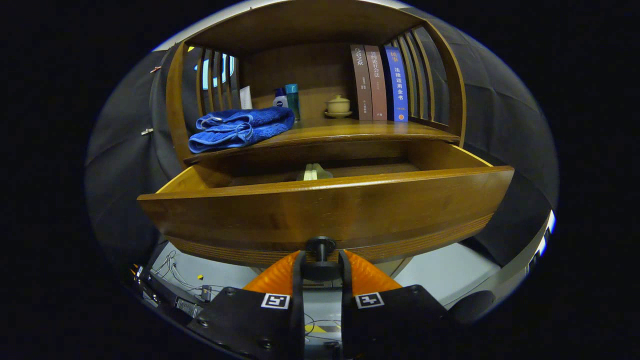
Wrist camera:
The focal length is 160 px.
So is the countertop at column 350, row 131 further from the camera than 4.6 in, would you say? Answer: yes
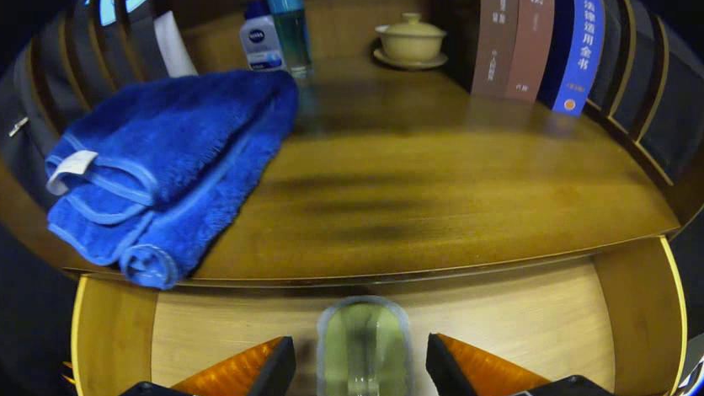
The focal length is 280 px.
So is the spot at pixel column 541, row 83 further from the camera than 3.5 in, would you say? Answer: yes
